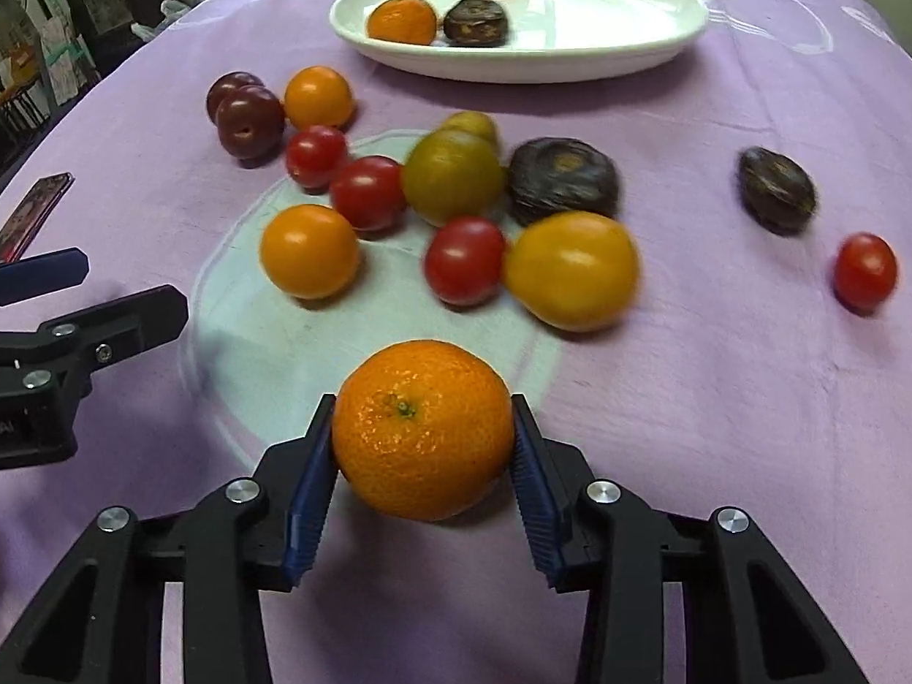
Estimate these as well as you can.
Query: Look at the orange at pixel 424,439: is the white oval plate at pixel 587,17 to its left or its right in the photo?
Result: Right.
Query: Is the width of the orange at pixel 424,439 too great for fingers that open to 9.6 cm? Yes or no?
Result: No.
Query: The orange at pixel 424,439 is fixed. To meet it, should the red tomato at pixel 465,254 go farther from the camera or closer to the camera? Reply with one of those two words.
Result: Closer.
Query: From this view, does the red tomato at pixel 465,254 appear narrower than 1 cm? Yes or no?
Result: No.
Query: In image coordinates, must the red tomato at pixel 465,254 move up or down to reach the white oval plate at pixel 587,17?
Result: Up.
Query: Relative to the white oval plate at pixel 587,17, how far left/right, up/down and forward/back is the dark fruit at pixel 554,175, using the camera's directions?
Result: 6.7 cm to the left, then 15.1 cm down, then 10.4 cm back.
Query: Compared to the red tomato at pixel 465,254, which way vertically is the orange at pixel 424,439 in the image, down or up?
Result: Down.
